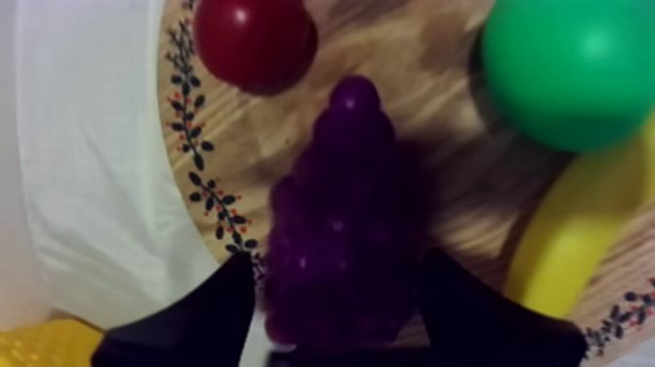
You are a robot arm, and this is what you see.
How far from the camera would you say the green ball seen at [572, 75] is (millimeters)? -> It's about 88 millimetres away.
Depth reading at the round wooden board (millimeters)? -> It's roughly 193 millimetres from the lens.
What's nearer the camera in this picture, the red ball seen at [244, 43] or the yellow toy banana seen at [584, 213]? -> The yellow toy banana, it seems.
